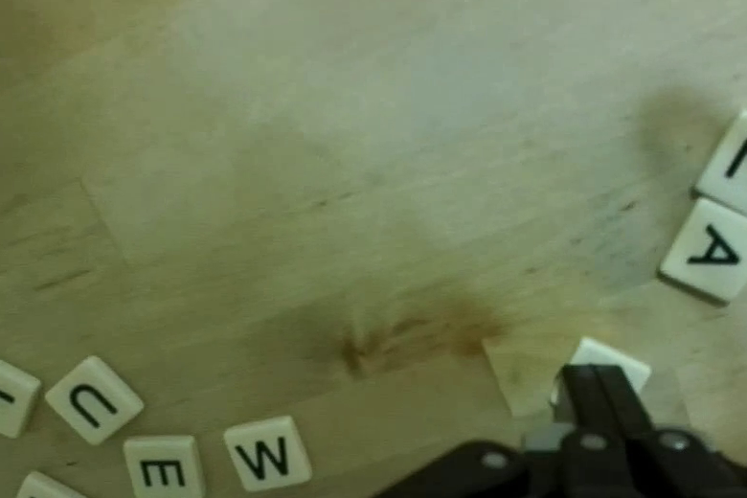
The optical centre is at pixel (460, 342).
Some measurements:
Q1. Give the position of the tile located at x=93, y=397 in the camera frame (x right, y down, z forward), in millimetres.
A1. [-95, 14, 181]

